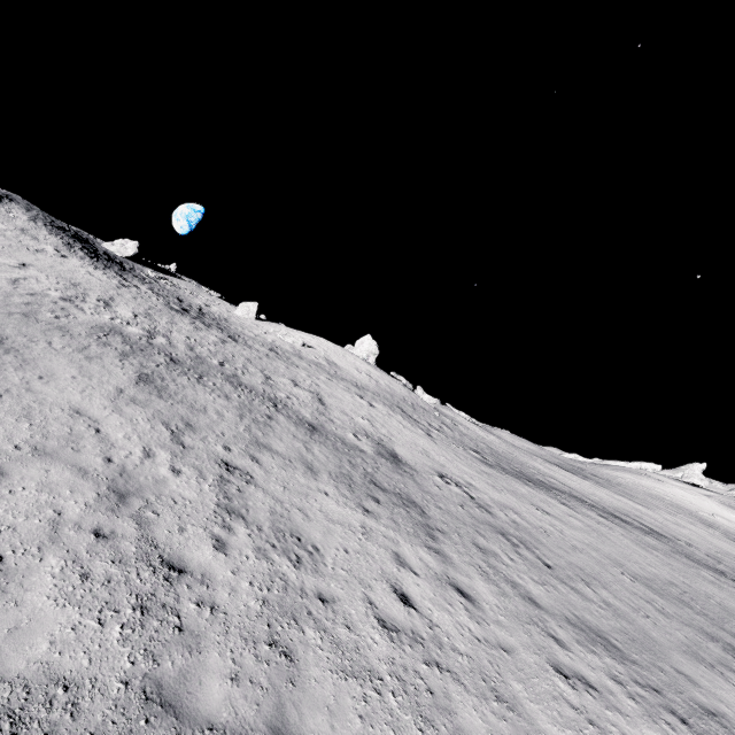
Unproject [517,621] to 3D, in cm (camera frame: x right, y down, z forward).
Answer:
(363, 615, 889)

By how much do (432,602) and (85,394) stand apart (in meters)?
11.0

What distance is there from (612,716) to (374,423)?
623 inches

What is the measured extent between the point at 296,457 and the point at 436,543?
17.4ft

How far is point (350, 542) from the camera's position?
9242 mm

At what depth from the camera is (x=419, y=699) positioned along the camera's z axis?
5832mm

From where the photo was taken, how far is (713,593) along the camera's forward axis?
17.4 meters

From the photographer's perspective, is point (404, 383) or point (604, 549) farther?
point (404, 383)

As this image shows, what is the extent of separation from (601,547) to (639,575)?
177 centimetres

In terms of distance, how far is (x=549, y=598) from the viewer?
10.6m

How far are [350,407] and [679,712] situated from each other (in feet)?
58.7

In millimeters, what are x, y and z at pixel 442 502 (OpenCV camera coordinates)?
(2930, 5255, 14312)

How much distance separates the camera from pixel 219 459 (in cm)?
1046

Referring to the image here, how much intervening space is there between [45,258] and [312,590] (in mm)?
30288

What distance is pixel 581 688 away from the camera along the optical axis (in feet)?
24.9

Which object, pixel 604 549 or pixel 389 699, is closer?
pixel 389 699

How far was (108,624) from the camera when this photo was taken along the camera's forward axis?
4945 millimetres

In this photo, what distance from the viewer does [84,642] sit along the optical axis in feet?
15.1

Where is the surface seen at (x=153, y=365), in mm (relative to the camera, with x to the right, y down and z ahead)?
(-8961, -72, 15375)

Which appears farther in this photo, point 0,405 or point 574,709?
point 0,405

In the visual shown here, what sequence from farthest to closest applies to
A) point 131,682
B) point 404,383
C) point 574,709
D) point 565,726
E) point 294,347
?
point 404,383, point 294,347, point 574,709, point 565,726, point 131,682

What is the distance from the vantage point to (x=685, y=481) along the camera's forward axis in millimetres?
67250

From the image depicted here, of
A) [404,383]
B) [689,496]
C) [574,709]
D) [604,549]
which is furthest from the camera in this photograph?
[689,496]
